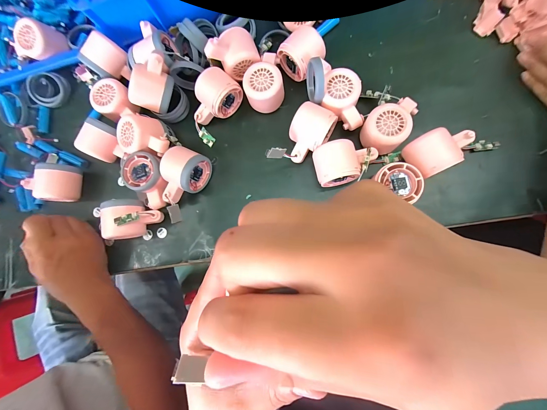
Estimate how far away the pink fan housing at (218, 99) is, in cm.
36.9
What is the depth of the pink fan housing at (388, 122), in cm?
34.3
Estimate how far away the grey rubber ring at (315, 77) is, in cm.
33.2
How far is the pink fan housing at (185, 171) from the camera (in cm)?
35.9
